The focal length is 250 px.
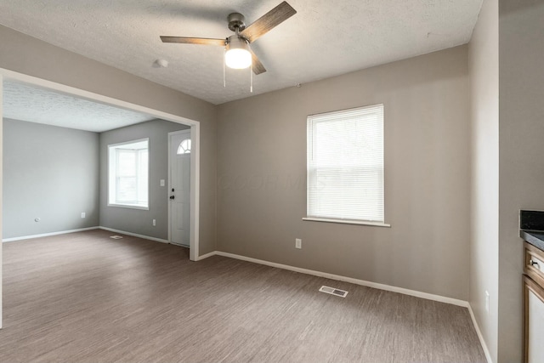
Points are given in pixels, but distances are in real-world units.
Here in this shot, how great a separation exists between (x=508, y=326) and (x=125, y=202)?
7.07 meters

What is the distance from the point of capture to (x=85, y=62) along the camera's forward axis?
2688 mm

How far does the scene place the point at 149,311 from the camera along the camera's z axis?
2.39 metres

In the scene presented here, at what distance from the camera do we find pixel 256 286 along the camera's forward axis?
3.00m

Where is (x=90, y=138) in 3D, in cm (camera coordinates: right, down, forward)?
(-481, -113, 653)

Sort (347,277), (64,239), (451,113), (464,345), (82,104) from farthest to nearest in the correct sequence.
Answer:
(64,239), (82,104), (347,277), (451,113), (464,345)

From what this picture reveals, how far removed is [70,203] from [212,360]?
254 inches

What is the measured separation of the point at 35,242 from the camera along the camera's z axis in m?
5.11

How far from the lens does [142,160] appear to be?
6102mm

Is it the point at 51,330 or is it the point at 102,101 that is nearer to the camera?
the point at 51,330

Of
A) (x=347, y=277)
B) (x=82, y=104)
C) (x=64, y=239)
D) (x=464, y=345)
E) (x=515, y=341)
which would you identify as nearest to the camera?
(x=515, y=341)

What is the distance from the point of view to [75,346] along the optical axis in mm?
1883

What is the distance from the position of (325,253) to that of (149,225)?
411 centimetres

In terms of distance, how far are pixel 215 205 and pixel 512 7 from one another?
4.04 meters

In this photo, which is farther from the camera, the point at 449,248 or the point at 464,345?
the point at 449,248

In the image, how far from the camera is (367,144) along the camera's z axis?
9.68ft

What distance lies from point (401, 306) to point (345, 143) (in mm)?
1886

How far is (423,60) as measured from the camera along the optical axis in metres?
2.63

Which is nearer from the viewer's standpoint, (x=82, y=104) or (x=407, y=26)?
(x=407, y=26)

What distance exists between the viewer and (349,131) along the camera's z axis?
3.08 meters

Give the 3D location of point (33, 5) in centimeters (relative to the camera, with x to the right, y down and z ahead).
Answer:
(-188, -139, 194)

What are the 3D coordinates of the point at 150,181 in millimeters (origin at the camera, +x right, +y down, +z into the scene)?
(-2744, 0, 5539)

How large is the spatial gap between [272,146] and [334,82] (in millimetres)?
1221
